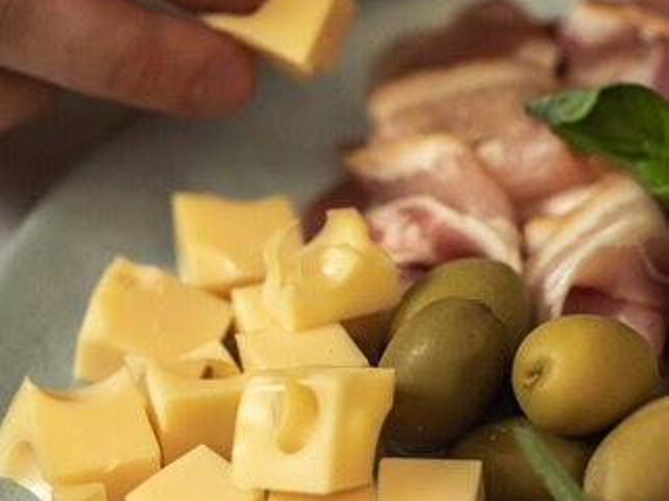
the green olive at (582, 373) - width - 19 mm
